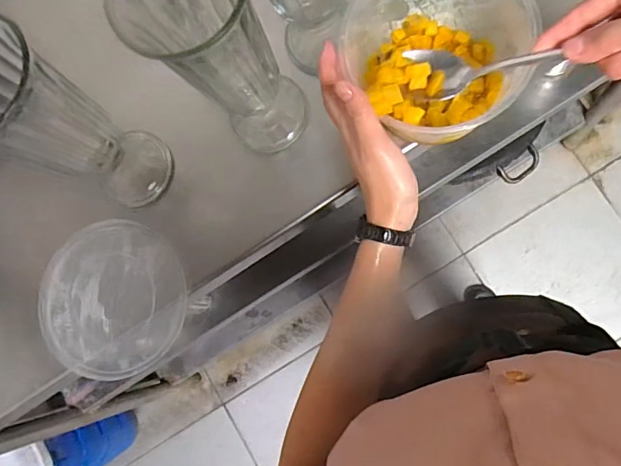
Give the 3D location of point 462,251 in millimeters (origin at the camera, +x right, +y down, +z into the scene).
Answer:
(426, 51, 1258)

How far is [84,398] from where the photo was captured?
87.7 cm

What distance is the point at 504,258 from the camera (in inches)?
49.08

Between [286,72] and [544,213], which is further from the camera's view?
[544,213]

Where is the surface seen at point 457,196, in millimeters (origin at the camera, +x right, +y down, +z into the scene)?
(361, -87, 1112)

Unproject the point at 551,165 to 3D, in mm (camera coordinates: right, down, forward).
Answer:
(669, -185, 1244)

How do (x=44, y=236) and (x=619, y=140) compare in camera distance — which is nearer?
(x=44, y=236)

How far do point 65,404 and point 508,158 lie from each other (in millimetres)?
1057

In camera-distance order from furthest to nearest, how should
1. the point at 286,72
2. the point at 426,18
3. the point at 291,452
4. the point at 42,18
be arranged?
the point at 42,18, the point at 286,72, the point at 426,18, the point at 291,452

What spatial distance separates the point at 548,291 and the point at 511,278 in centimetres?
10.4

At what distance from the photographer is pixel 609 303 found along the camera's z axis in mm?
1159

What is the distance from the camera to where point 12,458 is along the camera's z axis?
87.9 centimetres

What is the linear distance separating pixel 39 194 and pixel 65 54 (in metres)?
0.168

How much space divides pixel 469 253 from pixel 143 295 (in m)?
1.000

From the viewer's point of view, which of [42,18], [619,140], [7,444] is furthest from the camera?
[619,140]

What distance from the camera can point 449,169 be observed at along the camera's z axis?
827 millimetres

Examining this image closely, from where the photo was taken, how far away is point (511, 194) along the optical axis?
4.149ft

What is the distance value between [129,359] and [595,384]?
387 millimetres

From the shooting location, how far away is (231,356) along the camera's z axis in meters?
1.314

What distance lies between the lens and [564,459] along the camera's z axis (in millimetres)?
186

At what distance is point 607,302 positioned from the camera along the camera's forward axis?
3.806ft

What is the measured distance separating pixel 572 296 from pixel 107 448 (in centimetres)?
122.2

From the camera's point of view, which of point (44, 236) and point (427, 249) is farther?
point (427, 249)
